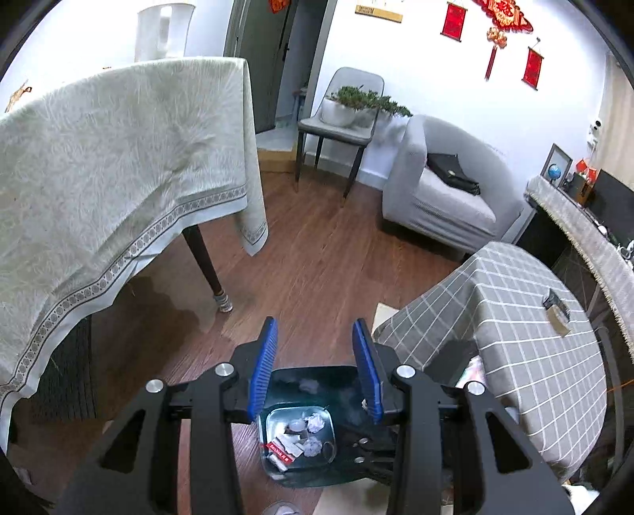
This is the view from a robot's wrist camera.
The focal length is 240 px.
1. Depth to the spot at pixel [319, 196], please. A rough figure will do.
I'd say 1.46 m.
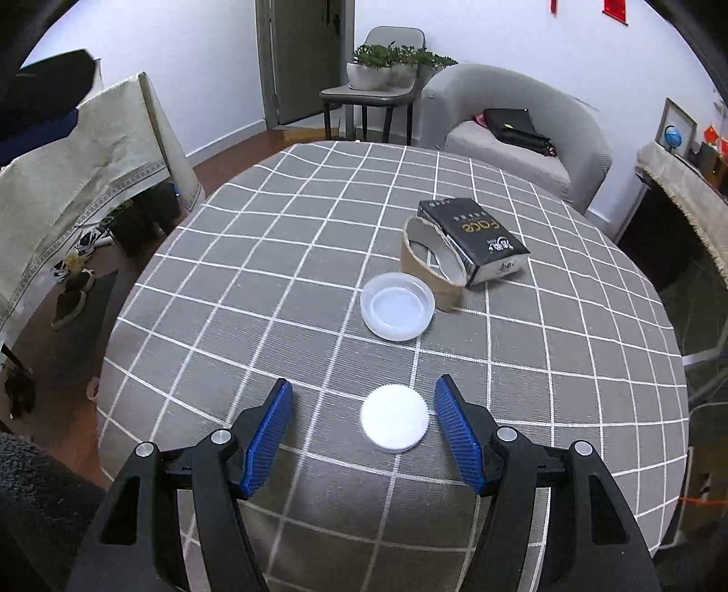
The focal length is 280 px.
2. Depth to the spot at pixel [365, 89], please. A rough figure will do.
I'd say 1.06 m.
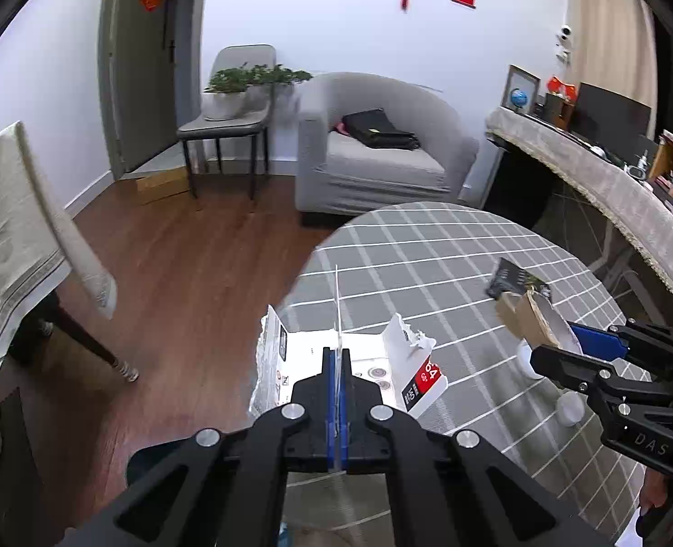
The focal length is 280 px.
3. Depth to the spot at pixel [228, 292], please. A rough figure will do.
I'd say 0.91 m.
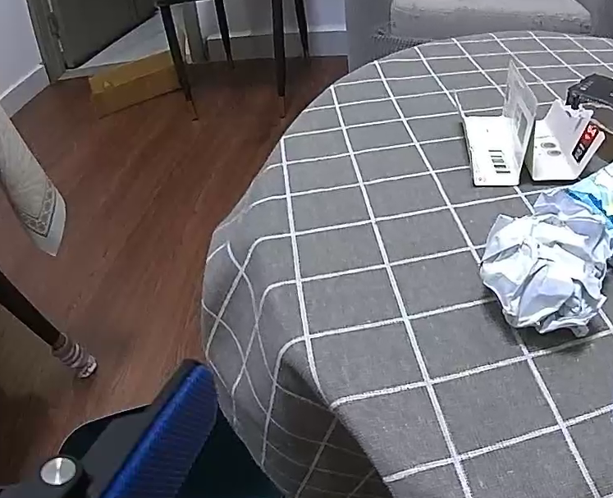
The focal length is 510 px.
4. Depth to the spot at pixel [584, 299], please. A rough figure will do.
I'd say 0.17 m.
